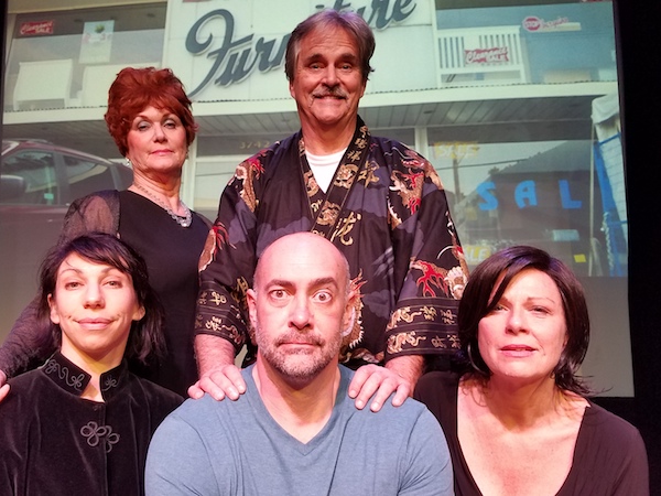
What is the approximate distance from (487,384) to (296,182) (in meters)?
0.65

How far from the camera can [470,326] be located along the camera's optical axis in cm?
146

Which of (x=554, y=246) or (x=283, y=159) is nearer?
(x=283, y=159)

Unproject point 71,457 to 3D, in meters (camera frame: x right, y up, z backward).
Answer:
(-0.52, -0.42, -1.33)

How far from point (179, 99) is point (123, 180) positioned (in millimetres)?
1573

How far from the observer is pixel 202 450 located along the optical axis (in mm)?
1171

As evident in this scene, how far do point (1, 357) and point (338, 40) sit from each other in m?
1.06

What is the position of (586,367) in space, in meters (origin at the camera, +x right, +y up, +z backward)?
(1.12, -0.52, -3.02)

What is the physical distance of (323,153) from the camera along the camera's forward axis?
67.0 inches

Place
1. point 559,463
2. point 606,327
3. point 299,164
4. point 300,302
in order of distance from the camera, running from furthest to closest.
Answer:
point 606,327 → point 299,164 → point 559,463 → point 300,302

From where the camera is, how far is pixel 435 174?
172 centimetres

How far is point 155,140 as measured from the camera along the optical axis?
6.10 ft

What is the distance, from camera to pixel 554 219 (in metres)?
3.09

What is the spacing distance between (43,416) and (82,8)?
2657mm

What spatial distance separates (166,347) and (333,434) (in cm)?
63

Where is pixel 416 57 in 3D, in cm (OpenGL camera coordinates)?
(40, 89, -318)

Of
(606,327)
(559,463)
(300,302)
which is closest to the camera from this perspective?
(300,302)

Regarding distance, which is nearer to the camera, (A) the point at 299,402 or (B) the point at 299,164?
(A) the point at 299,402

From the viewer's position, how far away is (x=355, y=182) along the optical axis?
1.66 m

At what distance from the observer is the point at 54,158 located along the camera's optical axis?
3.31 metres

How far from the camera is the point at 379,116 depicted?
322cm

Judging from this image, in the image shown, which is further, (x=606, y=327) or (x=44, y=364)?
(x=606, y=327)

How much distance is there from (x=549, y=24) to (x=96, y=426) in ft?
8.92
